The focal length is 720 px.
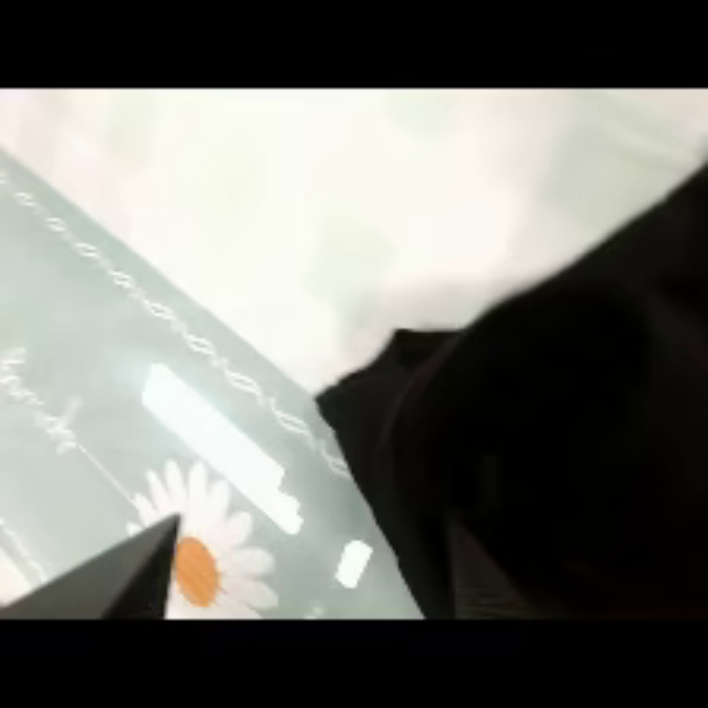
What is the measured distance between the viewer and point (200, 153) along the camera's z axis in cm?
36.9

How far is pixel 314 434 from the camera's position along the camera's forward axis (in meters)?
0.35

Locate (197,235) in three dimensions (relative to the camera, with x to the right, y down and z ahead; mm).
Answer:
(-57, -83, 379)

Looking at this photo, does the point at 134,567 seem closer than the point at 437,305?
Yes

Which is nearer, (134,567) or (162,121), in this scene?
(134,567)

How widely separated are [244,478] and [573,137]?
0.22 meters

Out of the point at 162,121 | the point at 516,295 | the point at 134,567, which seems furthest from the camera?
the point at 162,121

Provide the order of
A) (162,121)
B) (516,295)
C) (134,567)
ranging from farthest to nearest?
(162,121)
(516,295)
(134,567)

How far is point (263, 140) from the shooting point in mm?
341

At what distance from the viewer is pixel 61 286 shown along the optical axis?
1.526 feet

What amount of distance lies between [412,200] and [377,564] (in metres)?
0.16

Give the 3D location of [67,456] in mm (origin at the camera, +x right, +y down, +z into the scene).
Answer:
(-160, 42, 485)

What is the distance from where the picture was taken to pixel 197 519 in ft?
1.33

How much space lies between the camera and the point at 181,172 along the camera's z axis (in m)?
0.38

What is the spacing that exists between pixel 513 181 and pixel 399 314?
70mm

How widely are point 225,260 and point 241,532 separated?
14.3cm

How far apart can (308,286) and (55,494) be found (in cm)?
26.8

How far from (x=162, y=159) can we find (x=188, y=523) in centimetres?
20.1

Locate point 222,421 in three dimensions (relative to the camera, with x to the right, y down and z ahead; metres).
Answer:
(-0.045, 0.015, 0.385)

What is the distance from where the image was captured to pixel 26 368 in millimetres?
504

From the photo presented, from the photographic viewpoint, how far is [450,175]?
28.4 cm

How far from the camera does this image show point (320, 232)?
1.074 ft
